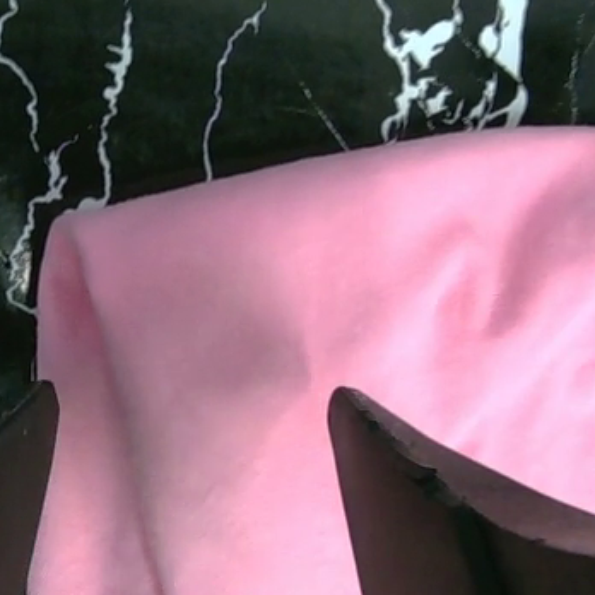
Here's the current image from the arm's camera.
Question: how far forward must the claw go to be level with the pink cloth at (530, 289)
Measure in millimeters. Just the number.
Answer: 44

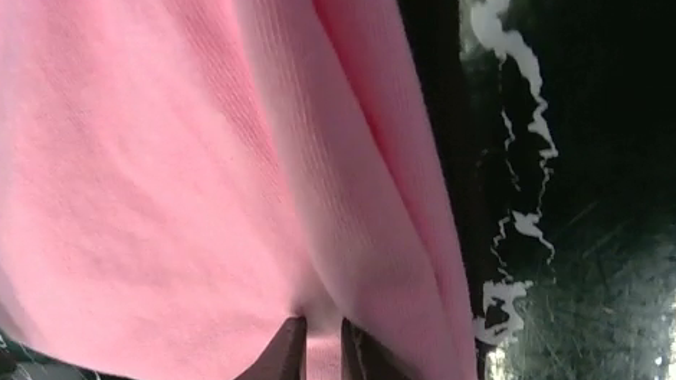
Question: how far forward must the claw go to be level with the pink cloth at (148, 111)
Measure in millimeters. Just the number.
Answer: 22

